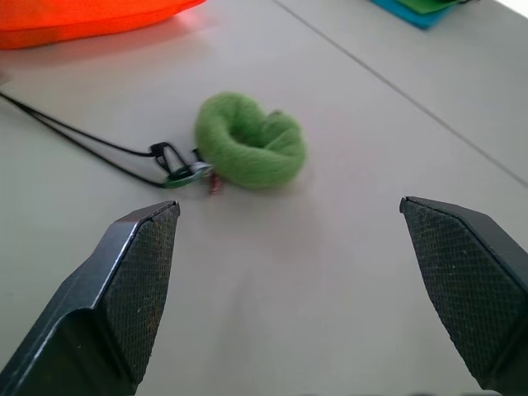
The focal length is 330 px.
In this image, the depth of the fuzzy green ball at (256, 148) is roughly 17.2 cm.
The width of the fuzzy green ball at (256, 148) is 6.2 cm.
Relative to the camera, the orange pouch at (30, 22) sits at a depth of 19.1 cm.
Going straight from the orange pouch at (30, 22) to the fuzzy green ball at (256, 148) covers 15.7 cm.
